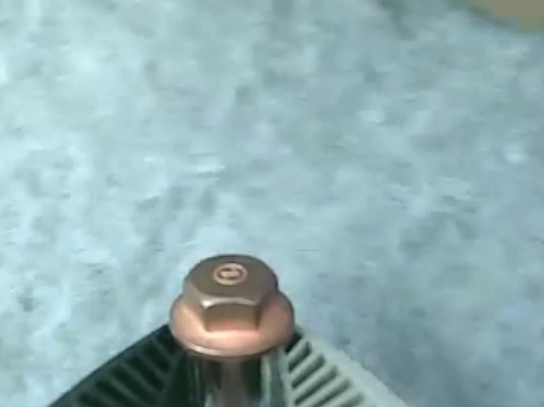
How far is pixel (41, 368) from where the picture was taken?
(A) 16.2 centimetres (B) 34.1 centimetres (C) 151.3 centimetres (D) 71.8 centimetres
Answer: (A) 16.2 centimetres
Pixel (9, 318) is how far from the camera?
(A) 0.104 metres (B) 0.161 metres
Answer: (B) 0.161 metres
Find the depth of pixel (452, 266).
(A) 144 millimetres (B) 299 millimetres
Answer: (A) 144 millimetres
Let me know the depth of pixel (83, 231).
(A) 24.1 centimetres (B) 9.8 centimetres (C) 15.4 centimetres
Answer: (C) 15.4 centimetres
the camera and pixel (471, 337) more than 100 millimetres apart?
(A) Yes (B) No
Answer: (A) Yes
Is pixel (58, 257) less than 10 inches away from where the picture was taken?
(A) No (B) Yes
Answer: (B) Yes
